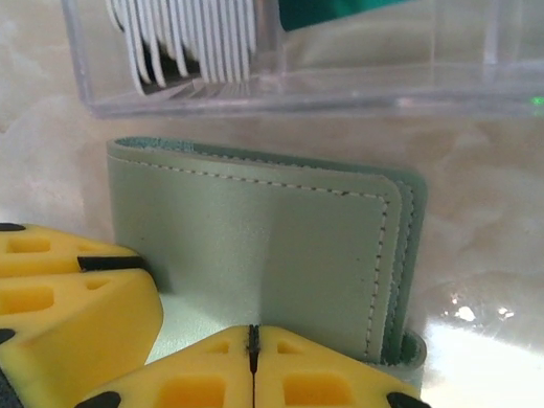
**What's the distance from my viewpoint to the surface at (322, 395) in mm?**
around 73 millimeters

**How far into the scene is the surface at (541, 221), counting from the camera in mm?**
around 87 millimeters

**Give the depth of the surface at (81, 197) relative to the camera. Report lengths in mm.**
around 130 millimeters

**Along the viewing direction, how far away is the surface at (155, 244) in mm?**
around 103 millimeters

**Please tell me the depth of the surface at (445, 355) as seen from the camera. Report lengths in mm.**
around 104 millimeters

**Depth estimate for the surface at (99, 401), please. Report lengths in mm.**
around 60 millimeters

